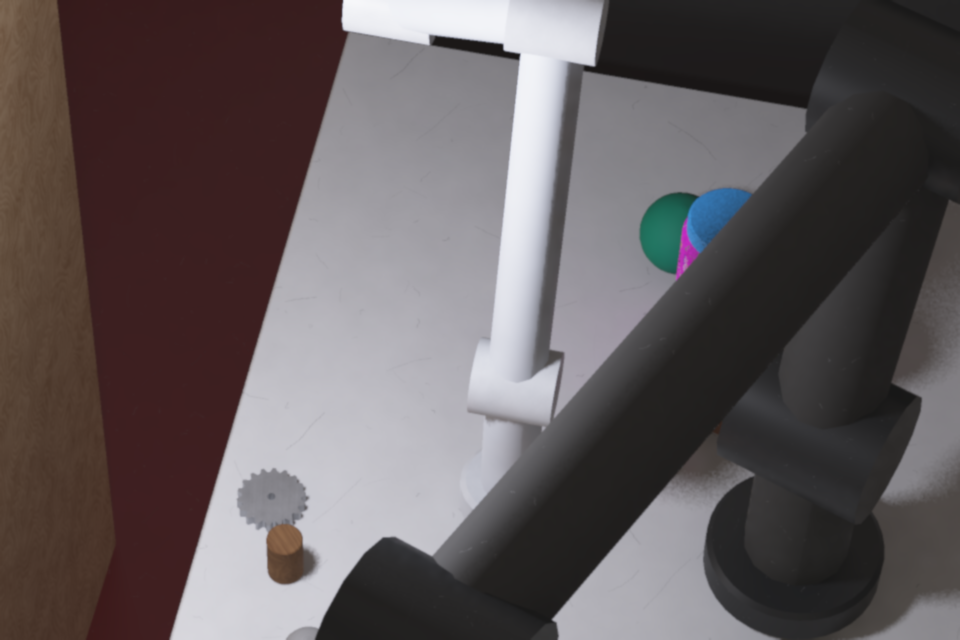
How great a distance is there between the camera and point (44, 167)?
2.91 metres

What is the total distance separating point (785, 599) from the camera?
7.948ft

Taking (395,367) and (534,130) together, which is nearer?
(534,130)

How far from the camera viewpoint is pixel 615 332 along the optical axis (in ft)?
8.55

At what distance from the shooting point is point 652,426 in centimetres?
195.7

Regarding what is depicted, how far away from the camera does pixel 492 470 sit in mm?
2439

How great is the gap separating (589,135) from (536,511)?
85.2cm

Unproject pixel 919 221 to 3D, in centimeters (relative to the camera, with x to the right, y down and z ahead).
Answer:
(29.0, -6.5, 215.1)

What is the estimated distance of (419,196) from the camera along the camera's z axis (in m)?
2.68

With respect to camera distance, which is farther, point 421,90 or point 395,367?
point 421,90

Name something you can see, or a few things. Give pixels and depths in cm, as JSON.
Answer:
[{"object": "gear", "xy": [271, 499], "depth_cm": 250.2}]

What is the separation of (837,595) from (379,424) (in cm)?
38.5

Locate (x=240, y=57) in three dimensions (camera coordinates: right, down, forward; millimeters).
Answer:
(-292, -320, 3976)

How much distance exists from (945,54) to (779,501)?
1.356 feet

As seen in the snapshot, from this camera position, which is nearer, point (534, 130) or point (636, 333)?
point (636, 333)

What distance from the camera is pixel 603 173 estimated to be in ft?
8.87

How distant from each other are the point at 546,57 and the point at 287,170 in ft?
5.68

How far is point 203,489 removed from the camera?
3602 millimetres
